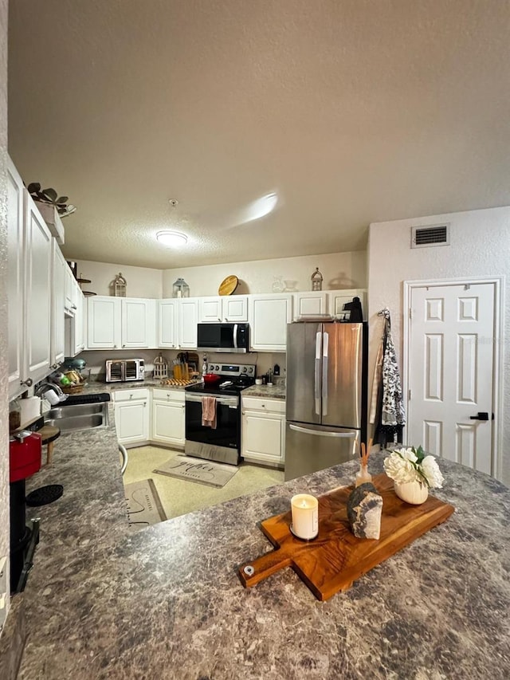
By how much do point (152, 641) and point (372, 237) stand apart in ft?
9.73

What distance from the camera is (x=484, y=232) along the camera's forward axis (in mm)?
2305

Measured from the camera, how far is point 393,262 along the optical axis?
2551 millimetres

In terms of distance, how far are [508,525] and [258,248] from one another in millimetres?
3156

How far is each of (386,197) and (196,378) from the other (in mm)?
3348

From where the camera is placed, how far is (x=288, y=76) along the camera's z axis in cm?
114

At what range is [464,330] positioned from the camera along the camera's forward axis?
2.35 metres

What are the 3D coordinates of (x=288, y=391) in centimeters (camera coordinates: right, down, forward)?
(37, 57, 297)

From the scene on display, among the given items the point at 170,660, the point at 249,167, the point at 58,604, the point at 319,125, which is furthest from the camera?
the point at 249,167

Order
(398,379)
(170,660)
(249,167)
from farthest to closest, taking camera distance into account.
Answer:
(398,379) → (249,167) → (170,660)

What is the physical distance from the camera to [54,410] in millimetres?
2658

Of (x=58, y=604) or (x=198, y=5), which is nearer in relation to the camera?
(x=58, y=604)

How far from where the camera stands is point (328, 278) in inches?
144

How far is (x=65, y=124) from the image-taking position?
1398mm

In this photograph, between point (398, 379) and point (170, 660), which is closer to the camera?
point (170, 660)

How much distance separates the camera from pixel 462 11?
0.92 meters

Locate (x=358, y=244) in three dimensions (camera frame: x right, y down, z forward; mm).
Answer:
(1252, -1160, 3223)

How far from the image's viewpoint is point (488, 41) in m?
1.01

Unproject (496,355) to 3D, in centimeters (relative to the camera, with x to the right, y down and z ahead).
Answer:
(206, 14, 226)

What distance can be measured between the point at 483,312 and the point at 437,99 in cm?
179

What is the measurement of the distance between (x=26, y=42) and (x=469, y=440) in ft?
12.0

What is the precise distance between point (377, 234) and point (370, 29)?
1.80 metres

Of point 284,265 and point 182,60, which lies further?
point 284,265
